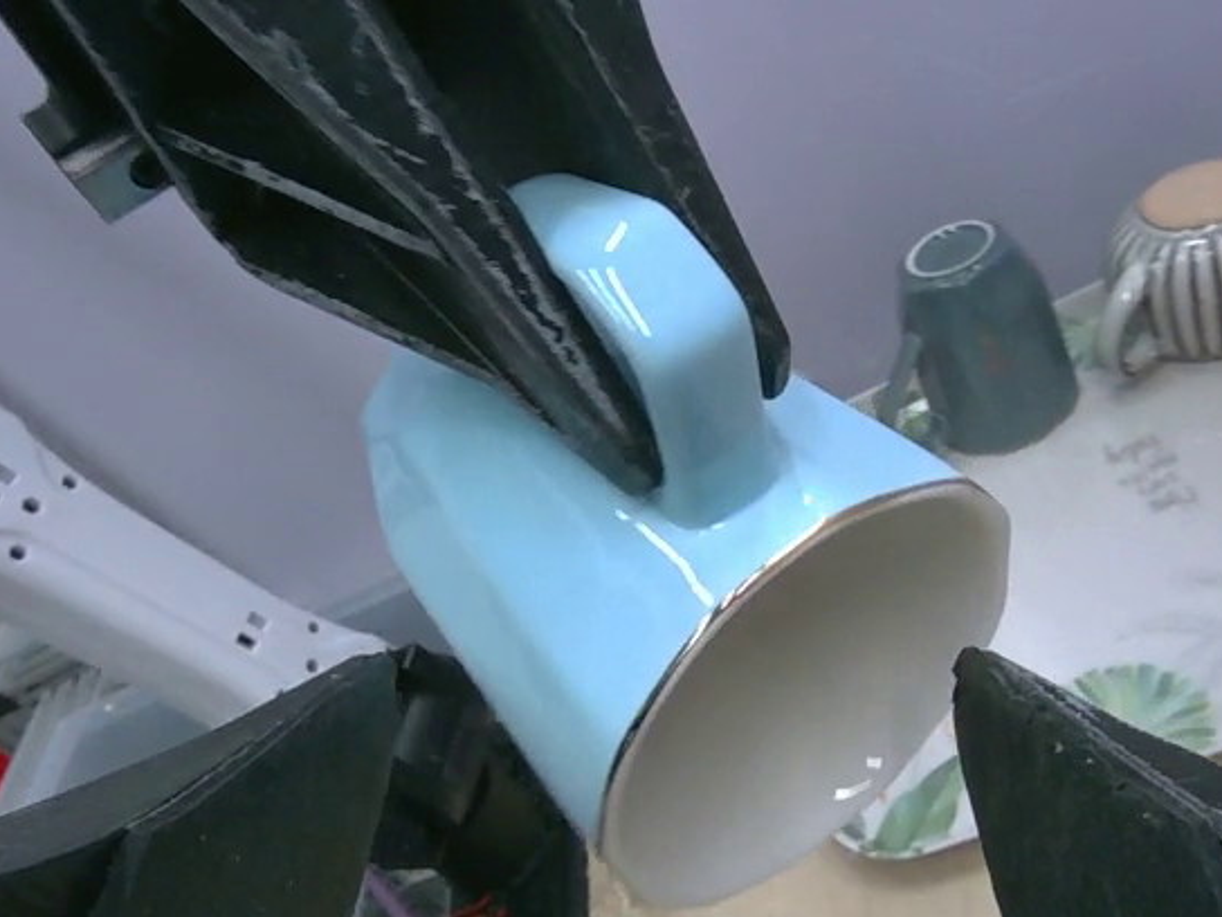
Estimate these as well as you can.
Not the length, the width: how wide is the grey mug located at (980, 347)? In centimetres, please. 9.3
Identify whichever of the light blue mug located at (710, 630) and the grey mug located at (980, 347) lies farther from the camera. grey mug
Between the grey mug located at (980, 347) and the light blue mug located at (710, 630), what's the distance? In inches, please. 17.1
